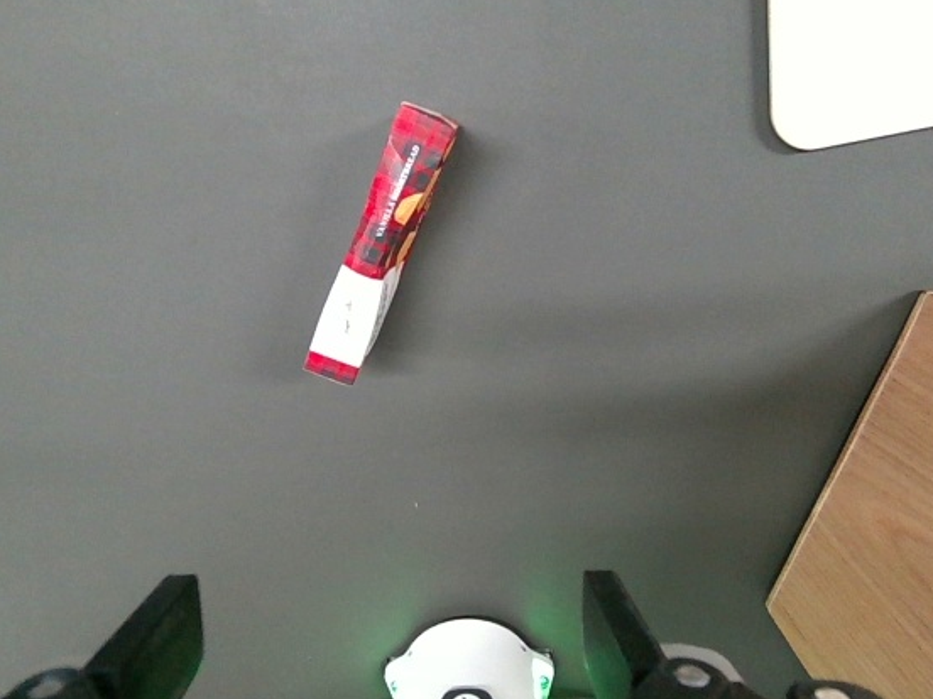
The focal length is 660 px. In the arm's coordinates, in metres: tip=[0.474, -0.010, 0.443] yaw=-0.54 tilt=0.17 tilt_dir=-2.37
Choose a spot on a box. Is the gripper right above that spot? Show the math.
Box: pixel (381, 245)
Going straight down, the gripper lands at: (441, 262)
Error right in the image: about -0.042 m
Error up in the image: about 0.029 m
Image right, in the arm's axes = (cos(yaw), sin(yaw)) = (cos(-0.54), sin(-0.54)) = (0.858, -0.514)
Image up, in the arm's axes = (-sin(yaw), cos(yaw)) = (0.514, 0.858)
Move = error right * image right + error up * image up = -0.042 * (0.858, -0.514) + 0.029 * (0.514, 0.858) = (-0.021, 0.046) m
Goal = tip + move = (0.474, -0.010) + (-0.021, 0.046) = (0.453, 0.036) m
Distance to move = sqrt((-0.021)^2 + 0.046^2) = 0.051 m
Lined up (within 0.02 m)? 0.051 >= 0.02, so no
